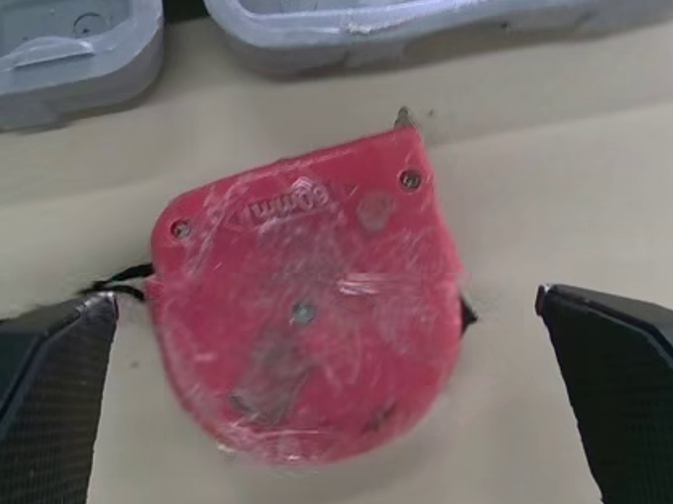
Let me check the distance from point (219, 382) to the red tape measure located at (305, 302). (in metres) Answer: ~0.021 metres
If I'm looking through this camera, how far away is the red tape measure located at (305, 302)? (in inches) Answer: The depth is 4.6 inches.
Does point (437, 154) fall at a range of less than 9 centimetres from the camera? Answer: No.
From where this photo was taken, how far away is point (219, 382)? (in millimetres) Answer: About 112 millimetres from the camera.
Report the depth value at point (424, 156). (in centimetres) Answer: I'd say 12.2 centimetres.
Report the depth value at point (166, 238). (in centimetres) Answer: Approximately 11.6 centimetres.
